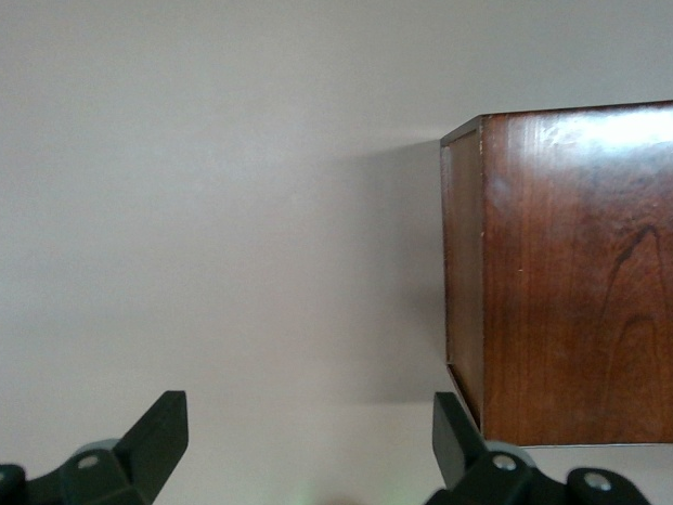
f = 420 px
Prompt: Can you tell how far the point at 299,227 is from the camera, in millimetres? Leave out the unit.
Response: 636

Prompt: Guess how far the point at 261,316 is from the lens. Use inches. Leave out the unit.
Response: 26.0

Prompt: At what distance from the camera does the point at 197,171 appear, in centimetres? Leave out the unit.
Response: 63.4

